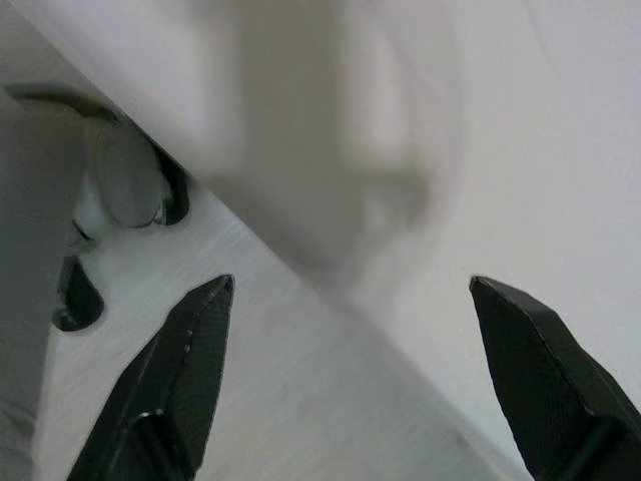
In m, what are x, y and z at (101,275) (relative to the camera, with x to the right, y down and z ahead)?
(-0.320, 0.056, 0.601)

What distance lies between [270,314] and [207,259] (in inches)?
5.03

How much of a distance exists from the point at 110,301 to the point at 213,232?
18.3 centimetres

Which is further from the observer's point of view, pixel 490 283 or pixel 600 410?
pixel 490 283

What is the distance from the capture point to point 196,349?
3.15 inches

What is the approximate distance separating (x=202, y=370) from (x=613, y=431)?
0.073m

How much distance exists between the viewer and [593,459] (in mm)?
70

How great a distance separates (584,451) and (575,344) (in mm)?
18

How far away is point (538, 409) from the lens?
3.10 inches

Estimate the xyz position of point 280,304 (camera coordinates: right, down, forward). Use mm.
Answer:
(-58, 103, 629)

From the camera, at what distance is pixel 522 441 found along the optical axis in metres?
0.085

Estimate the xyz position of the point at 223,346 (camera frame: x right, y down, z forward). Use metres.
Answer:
(-0.023, 0.027, 0.100)

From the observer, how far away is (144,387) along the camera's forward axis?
6.9 cm

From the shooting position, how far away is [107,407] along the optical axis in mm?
68

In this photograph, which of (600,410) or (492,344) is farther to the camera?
(492,344)

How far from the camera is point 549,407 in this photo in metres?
0.075

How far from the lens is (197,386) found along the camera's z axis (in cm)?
8.0

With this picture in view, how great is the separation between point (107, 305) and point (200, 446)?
60.3 centimetres

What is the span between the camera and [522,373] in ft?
0.277

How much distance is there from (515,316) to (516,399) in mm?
18
